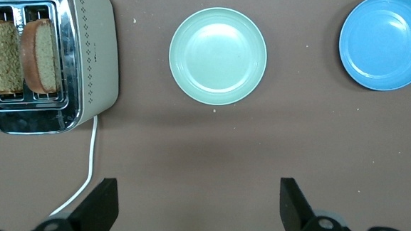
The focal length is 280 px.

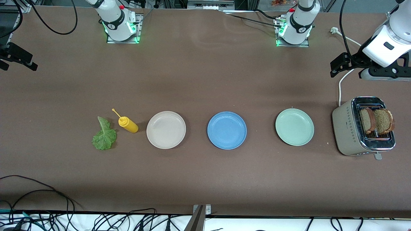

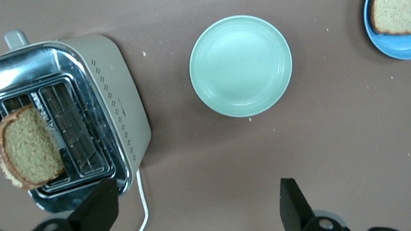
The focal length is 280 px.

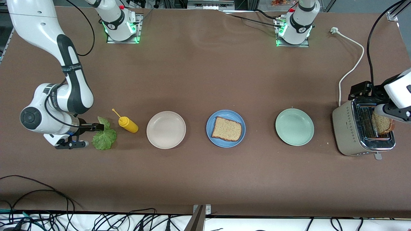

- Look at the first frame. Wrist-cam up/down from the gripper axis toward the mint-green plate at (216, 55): up
